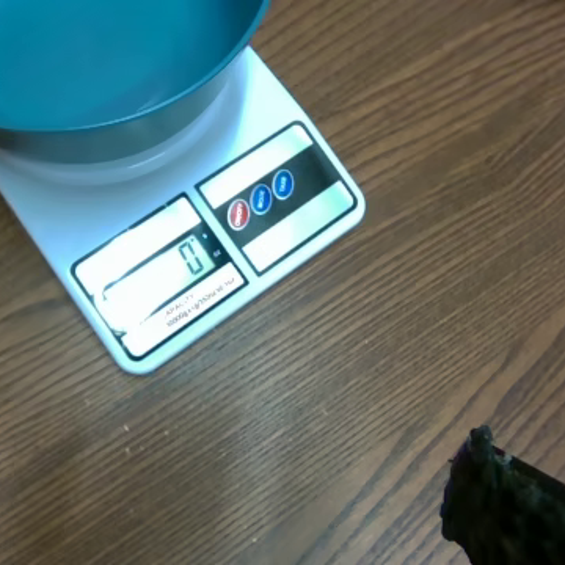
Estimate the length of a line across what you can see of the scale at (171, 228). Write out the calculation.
Actual size ≈ 15.0 cm
Opposite edges: (47, 260), (287, 94)
Apparent size = √((287 - 47)² + (260 - 94)²) = 292 px
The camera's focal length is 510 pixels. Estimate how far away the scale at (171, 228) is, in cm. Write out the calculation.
Depth = focal length × actual size / apparent size = 510 × 15.0 / 292 = 26.2 cm
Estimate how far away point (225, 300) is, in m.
0.248
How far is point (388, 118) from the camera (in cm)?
29.6
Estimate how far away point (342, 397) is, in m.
0.257
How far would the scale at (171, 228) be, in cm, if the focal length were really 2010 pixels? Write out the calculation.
Depth = focal length × actual size / apparent size = 2010 × 15.0 / 292 = 103.3 cm
